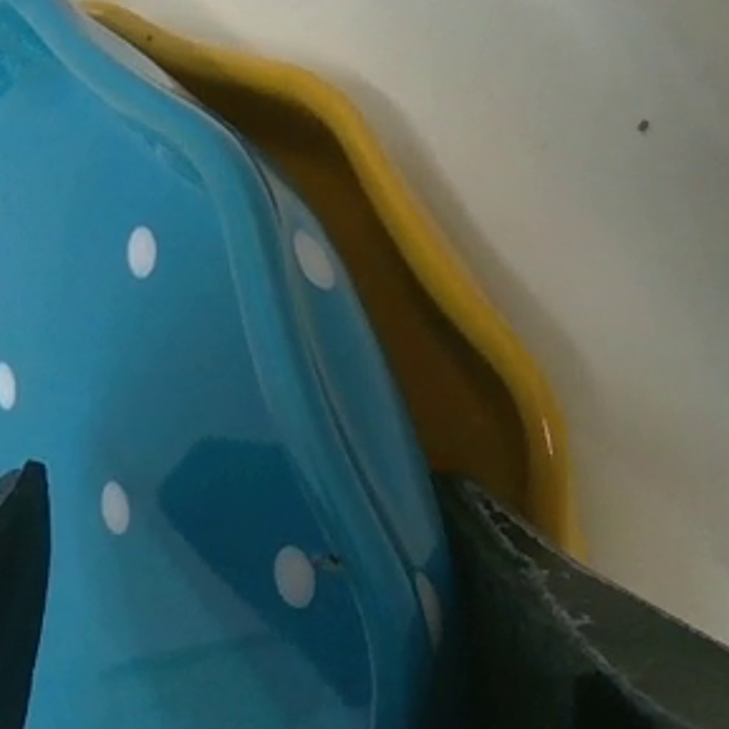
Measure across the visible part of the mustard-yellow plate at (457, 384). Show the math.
Real size ≈ 9.5 cm
Opposite edges: (212, 46), (587, 540)
Apparent size = √((587 − 212)² + (540 − 46)²) = 620 px
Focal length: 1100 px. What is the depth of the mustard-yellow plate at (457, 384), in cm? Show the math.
Depth = focal length × real size ÷ apparent size = 1100 × 9.5 ÷ 620 = 16.9 cm
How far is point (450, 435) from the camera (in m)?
0.156
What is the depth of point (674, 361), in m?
0.145
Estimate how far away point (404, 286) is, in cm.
15.9
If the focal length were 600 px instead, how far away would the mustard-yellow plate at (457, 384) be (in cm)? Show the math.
Depth = focal length × real size ÷ apparent size = 600 × 9.5 ÷ 620 = 9.2 cm
